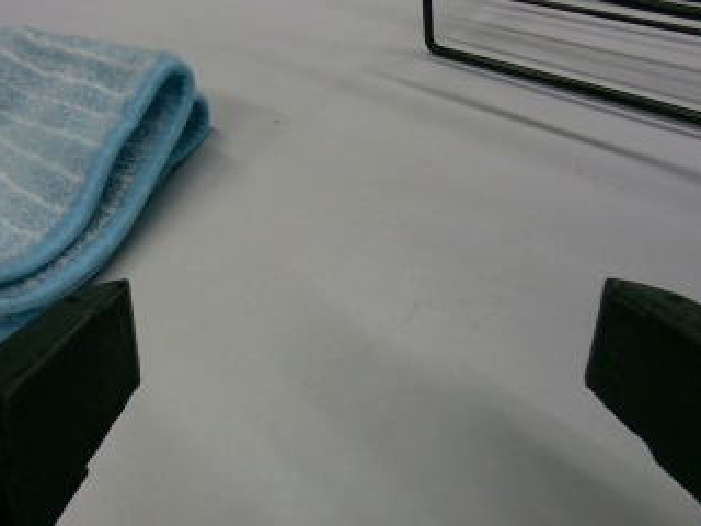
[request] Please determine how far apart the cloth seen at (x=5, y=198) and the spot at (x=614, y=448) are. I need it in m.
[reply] 0.227
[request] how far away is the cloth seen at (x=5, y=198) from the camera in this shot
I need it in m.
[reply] 0.183
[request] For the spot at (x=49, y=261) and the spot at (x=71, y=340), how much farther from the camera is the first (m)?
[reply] 0.101
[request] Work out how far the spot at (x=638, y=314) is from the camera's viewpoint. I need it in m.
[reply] 0.079
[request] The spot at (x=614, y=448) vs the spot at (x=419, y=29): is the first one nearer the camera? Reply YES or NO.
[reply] YES
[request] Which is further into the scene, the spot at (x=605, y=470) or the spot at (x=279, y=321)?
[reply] spot at (x=279, y=321)
